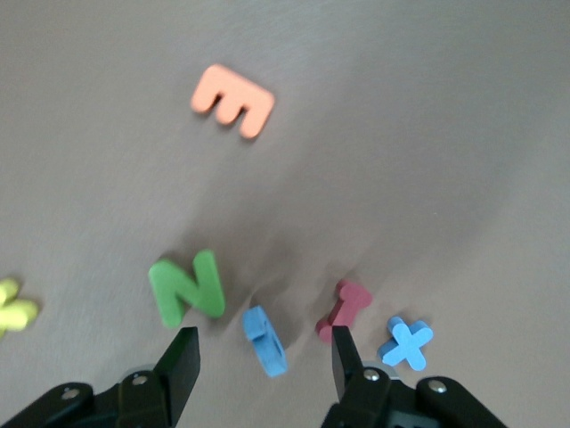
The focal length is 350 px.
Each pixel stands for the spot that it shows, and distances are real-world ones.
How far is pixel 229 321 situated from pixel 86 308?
67mm

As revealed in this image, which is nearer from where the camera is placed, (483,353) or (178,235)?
(178,235)

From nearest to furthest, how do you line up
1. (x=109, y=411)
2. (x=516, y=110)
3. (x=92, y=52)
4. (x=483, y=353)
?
(x=109, y=411)
(x=92, y=52)
(x=516, y=110)
(x=483, y=353)

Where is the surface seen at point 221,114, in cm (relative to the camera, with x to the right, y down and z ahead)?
(-2.8, -4.3, 14.7)

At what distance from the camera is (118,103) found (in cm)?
14.9

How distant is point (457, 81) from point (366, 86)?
0.147 feet

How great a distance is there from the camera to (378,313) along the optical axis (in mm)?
178

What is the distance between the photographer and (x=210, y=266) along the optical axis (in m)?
0.156

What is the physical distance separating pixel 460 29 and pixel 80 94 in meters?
0.174

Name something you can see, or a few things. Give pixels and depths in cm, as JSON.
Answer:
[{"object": "small blue letter", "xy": [265, 340], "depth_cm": 16.4}, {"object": "red letter", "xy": [346, 308], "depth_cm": 16.7}]

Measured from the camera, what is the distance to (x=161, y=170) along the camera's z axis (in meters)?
0.155

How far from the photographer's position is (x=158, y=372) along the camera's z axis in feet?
0.385

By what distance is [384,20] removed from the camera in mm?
155

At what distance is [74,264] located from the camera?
15.8 centimetres

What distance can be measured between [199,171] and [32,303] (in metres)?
0.100

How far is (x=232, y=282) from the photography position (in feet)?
0.548

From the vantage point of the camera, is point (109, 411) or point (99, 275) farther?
point (99, 275)

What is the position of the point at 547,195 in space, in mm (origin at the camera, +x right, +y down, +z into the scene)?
(135, -10, 177)
